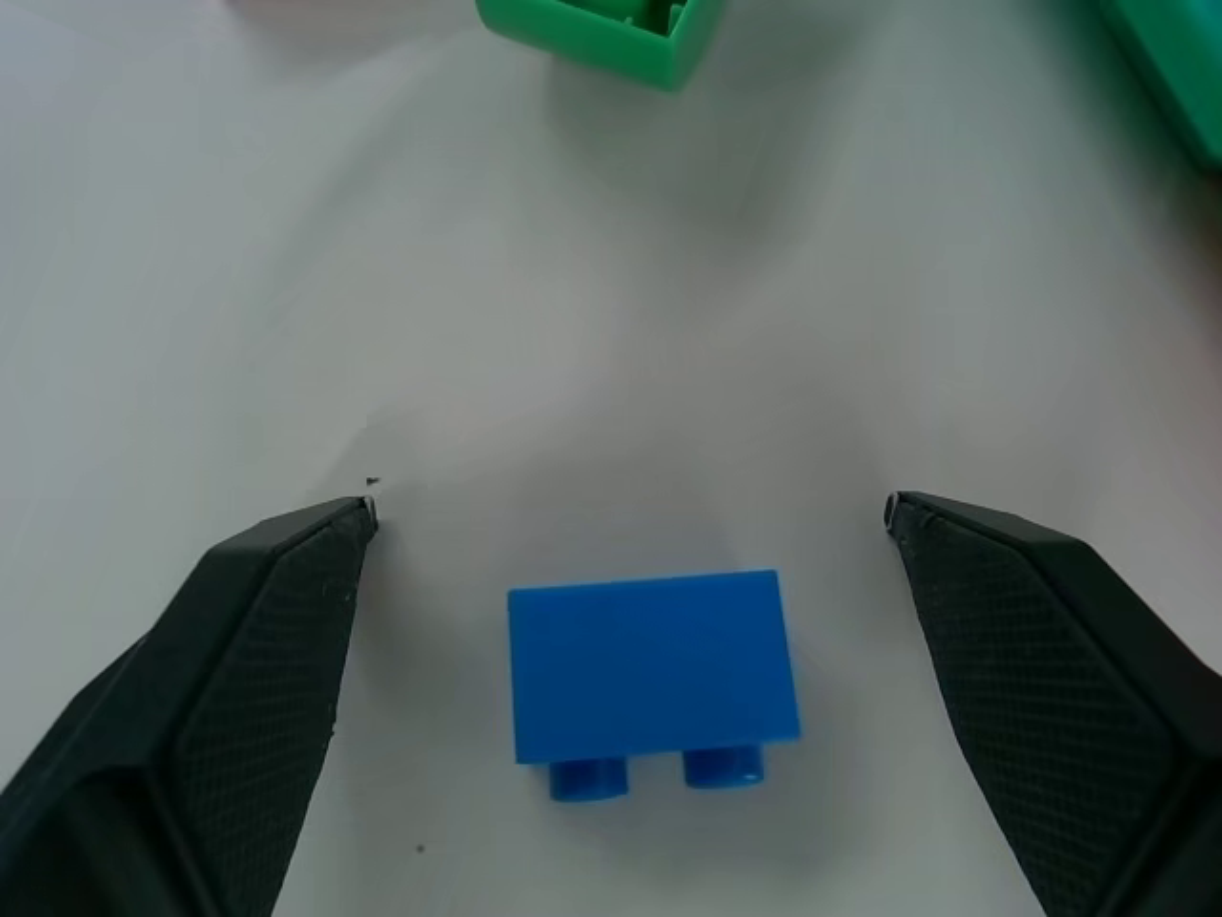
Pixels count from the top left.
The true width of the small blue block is 0.7 in.
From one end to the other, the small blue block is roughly 1.2 in.
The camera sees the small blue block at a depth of 3.1 in.
